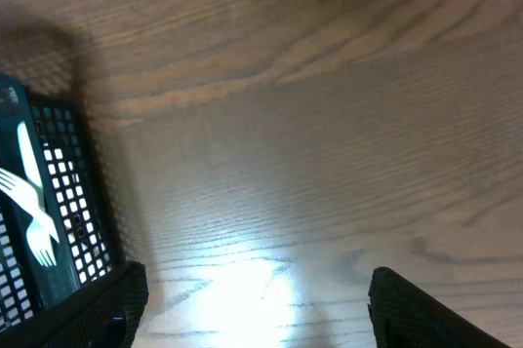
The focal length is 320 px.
Are my finger tips less than 20 centimeters off from the black basket at (1, 288)? Answer: no
